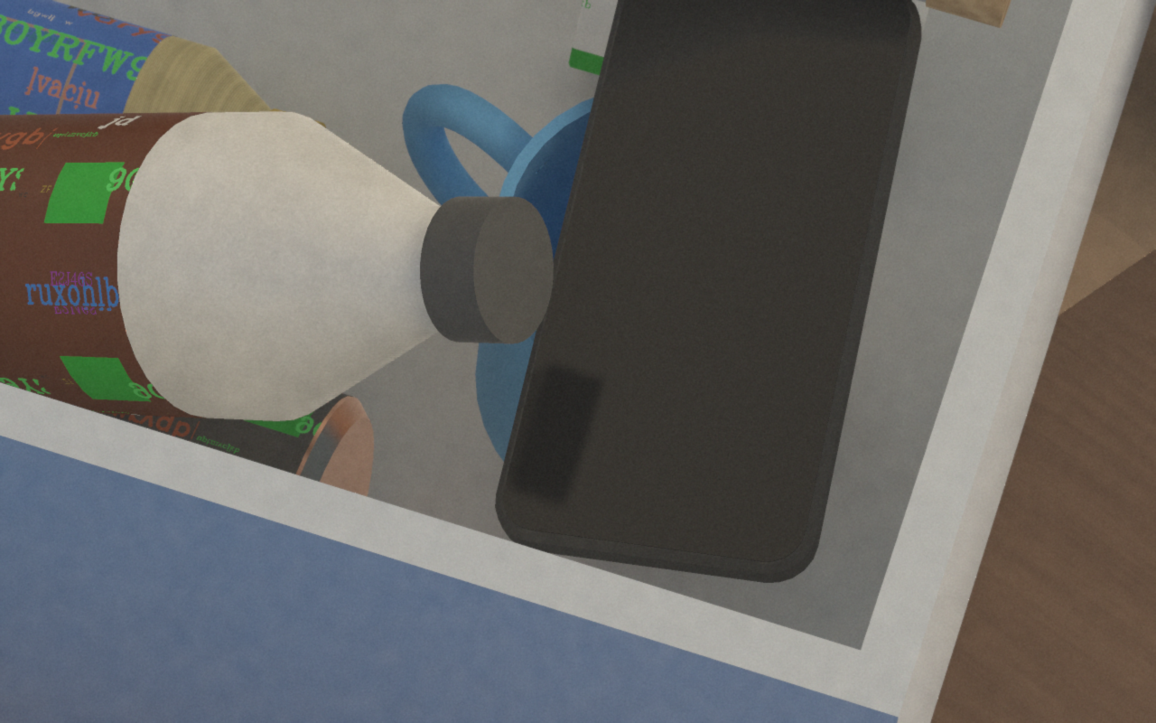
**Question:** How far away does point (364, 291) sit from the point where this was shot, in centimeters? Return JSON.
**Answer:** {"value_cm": 69.4}

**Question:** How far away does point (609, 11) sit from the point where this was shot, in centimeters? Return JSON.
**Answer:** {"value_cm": 90.6}

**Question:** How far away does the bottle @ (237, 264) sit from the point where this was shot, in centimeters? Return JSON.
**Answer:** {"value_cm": 69.5}

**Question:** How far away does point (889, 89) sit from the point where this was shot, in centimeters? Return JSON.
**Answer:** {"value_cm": 74.5}

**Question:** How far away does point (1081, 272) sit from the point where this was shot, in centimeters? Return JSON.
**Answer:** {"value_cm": 90.8}

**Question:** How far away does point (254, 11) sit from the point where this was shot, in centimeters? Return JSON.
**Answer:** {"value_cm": 94.4}

